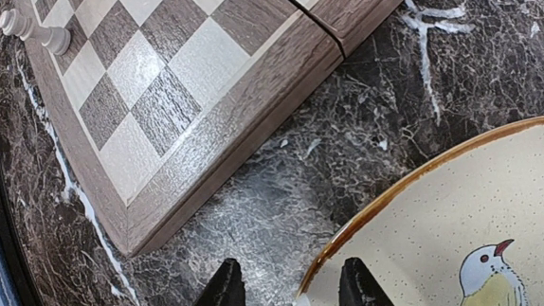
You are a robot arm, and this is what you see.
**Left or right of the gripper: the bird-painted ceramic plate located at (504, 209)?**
right

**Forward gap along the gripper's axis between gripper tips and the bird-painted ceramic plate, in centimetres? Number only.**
1.7

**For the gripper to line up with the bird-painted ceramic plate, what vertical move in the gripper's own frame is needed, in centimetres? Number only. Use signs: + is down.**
-0.4

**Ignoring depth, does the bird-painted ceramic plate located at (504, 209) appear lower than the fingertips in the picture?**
no

